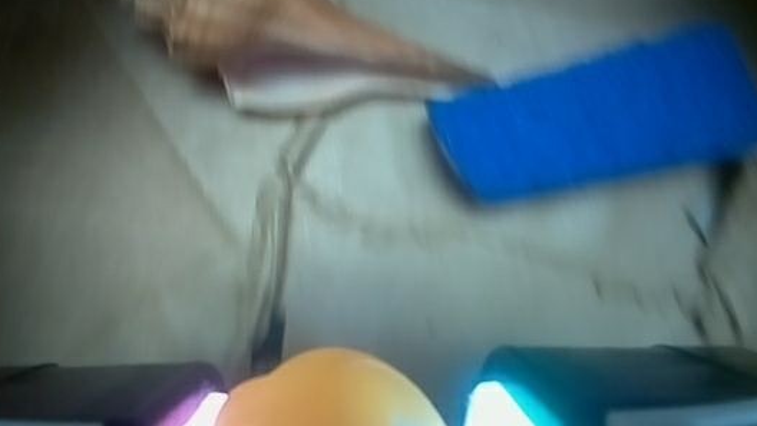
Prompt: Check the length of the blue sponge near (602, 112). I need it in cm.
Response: about 7 centimetres

